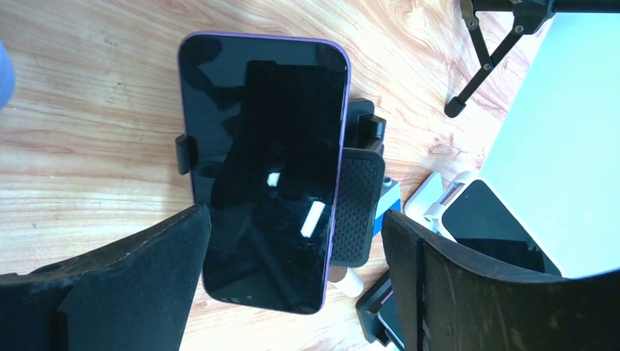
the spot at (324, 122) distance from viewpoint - 12.7 centimeters
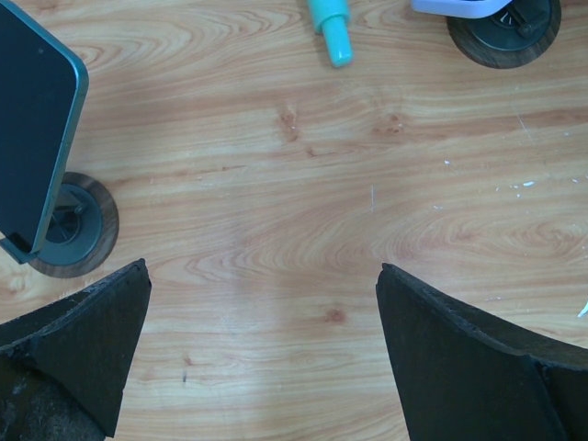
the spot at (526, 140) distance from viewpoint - 35.2 centimeters
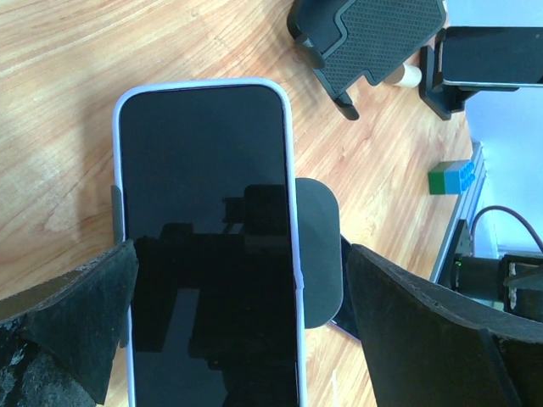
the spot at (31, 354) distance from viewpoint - 7.0 centimeters
